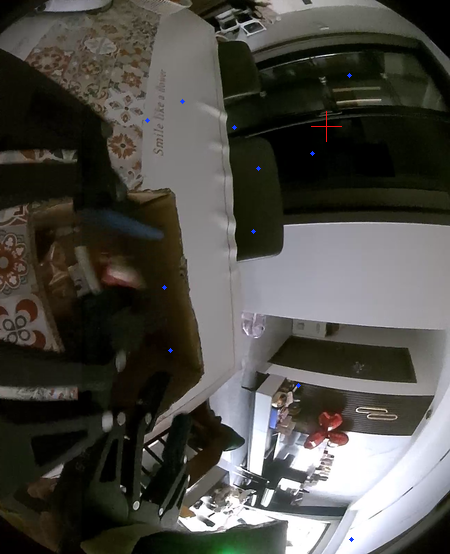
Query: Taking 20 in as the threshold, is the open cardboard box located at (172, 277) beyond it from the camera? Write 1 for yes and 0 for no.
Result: 0
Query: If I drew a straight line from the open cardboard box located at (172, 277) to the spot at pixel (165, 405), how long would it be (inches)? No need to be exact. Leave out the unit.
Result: 6
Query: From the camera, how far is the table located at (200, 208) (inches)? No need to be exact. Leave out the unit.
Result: 18
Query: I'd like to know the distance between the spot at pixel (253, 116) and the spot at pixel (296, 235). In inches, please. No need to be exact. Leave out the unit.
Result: 39
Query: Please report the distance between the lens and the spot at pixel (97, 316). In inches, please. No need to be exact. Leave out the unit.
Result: 3
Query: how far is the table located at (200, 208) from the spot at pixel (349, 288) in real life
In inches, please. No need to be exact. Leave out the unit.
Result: 40
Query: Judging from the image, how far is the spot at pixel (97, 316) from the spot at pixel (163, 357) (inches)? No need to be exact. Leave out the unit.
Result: 10
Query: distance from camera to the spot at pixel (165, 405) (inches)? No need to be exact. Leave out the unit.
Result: 8
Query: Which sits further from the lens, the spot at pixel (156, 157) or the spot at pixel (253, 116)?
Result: spot at pixel (253, 116)
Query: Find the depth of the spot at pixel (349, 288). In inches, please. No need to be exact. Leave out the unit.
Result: 41
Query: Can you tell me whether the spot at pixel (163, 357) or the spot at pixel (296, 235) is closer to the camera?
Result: spot at pixel (163, 357)
